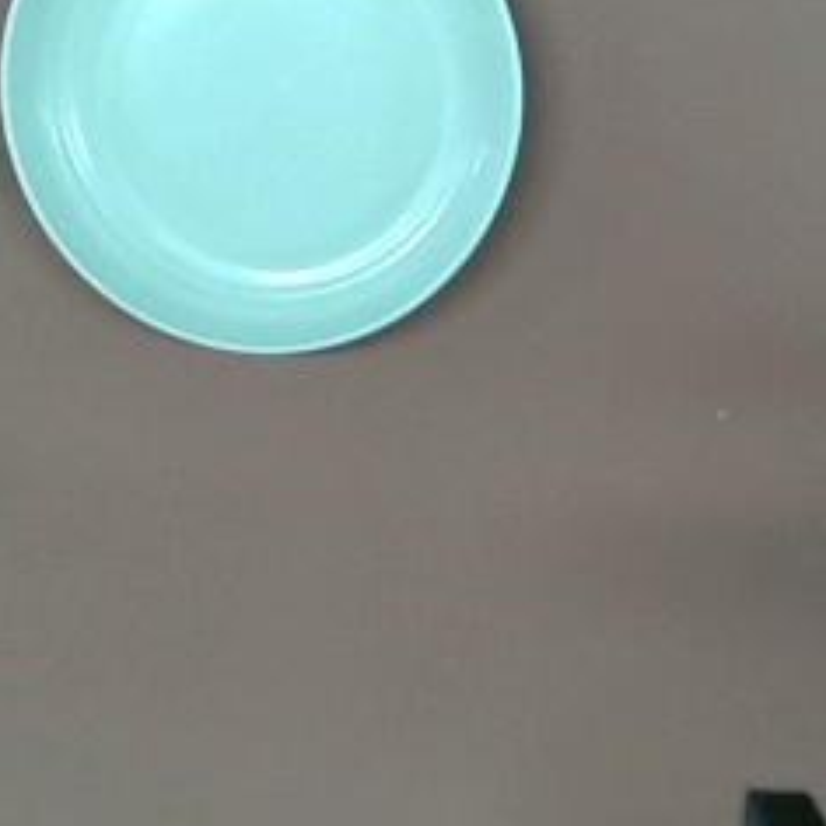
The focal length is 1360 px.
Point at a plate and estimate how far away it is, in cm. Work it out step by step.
Position in the image: (264, 68)
Edges: (1, 89), (519, 89)
Span in the image = 519 - 1 = 518 px
Physical span ≈ 19.8 cm
Distance = focal length × physical span / span in the image = 1360 × 19.8 / 518 = 52.0 cm
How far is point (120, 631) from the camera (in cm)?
59.6
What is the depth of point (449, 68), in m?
0.53
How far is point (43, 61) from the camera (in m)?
0.52
